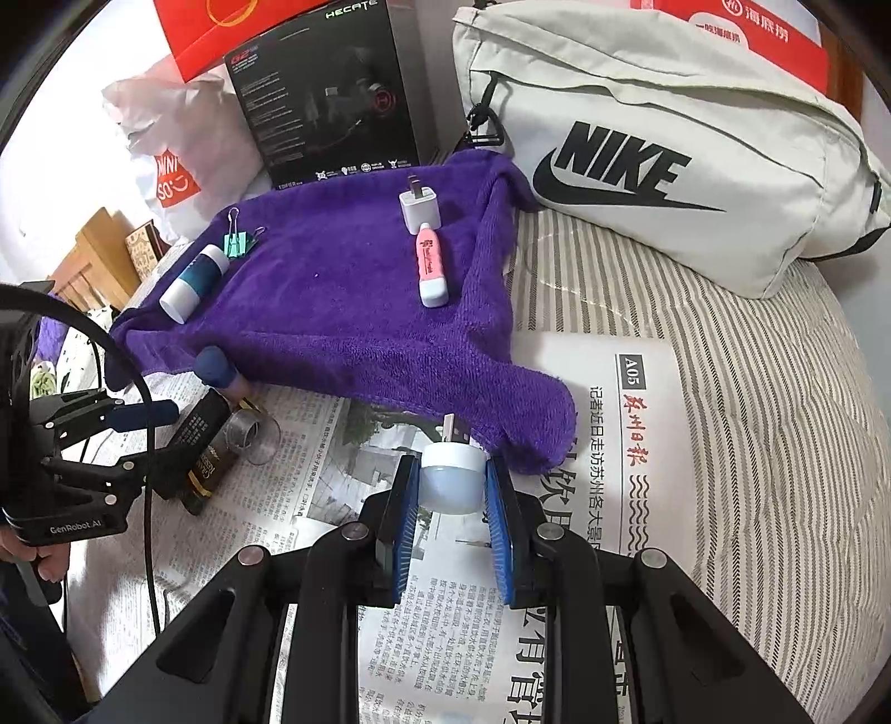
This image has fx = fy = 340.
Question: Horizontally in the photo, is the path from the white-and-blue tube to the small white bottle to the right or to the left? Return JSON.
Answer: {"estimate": "right"}

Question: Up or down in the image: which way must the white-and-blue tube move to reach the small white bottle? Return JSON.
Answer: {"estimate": "down"}

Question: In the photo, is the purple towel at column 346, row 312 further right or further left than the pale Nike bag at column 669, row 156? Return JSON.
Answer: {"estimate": "left"}

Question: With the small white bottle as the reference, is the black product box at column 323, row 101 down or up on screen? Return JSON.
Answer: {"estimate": "up"}

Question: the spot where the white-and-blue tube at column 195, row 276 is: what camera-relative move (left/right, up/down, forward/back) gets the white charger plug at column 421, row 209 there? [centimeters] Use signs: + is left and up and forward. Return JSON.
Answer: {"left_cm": 21, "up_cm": -3, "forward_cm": 0}

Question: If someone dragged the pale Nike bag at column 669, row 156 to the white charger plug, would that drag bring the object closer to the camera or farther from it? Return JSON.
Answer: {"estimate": "farther"}

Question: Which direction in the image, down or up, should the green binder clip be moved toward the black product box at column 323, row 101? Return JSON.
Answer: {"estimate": "up"}

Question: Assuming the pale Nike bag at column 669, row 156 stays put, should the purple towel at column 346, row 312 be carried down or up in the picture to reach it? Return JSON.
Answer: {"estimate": "up"}

